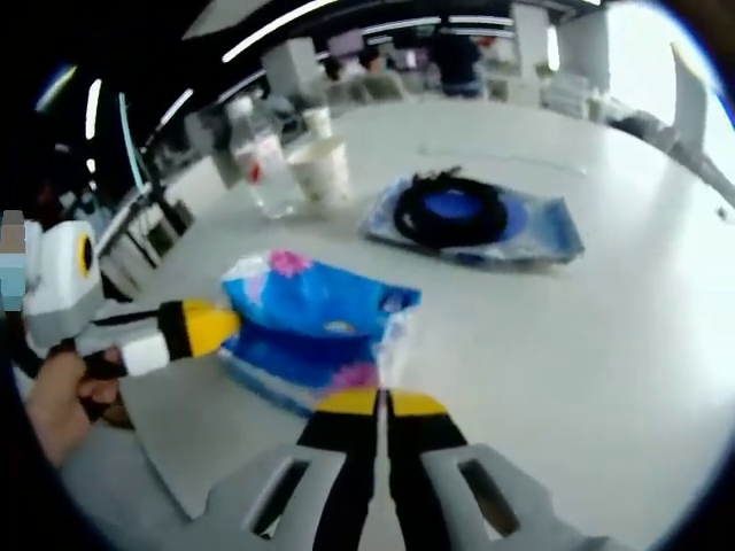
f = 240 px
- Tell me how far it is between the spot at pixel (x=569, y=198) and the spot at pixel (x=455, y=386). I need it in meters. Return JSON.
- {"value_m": 0.276}
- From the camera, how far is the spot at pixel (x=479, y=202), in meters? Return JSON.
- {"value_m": 0.221}
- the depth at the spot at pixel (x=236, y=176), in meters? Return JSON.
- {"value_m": 3.240}
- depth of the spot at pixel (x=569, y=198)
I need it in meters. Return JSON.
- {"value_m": 0.228}
